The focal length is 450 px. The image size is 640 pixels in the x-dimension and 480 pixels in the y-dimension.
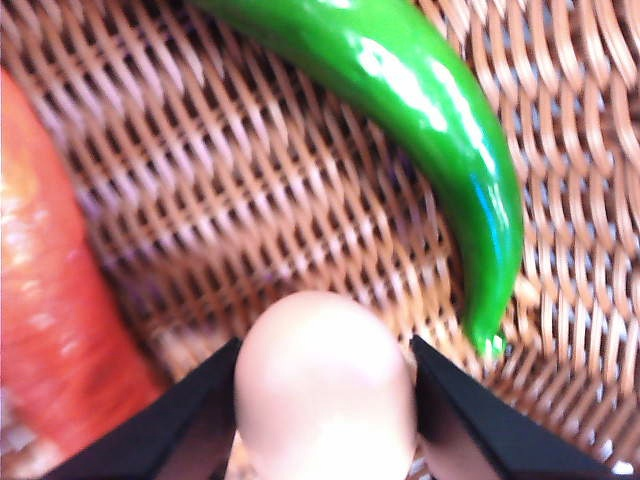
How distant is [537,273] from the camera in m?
0.14

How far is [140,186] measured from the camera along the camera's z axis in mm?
118

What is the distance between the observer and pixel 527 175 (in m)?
0.12

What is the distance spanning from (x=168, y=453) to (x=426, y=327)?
0.09 m

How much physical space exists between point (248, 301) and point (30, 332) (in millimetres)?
53

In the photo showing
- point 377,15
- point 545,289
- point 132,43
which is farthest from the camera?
point 545,289

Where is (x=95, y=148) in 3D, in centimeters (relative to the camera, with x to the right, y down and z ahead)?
(-5.9, -2.3, 11.3)

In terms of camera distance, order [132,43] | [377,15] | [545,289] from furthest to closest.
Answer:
[545,289], [132,43], [377,15]

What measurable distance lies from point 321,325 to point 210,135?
58mm

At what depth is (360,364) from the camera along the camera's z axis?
0.09m

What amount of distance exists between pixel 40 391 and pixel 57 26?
0.08 m

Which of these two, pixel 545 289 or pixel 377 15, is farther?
pixel 545 289

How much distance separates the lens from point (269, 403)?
0.09 metres

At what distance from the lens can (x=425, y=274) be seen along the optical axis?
13.9cm

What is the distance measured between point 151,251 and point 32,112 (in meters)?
0.04

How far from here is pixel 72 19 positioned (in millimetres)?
105

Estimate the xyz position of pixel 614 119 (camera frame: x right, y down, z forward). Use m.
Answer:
(0.060, -0.025, 0.097)

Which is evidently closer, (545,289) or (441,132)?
(441,132)

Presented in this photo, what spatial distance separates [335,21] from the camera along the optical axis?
0.09 m

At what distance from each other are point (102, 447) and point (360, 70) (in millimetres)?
84

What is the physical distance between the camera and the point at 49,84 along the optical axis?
4.23 inches

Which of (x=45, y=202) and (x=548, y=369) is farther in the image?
(x=548, y=369)

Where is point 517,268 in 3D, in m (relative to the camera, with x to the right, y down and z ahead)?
(0.051, 0.008, 0.125)
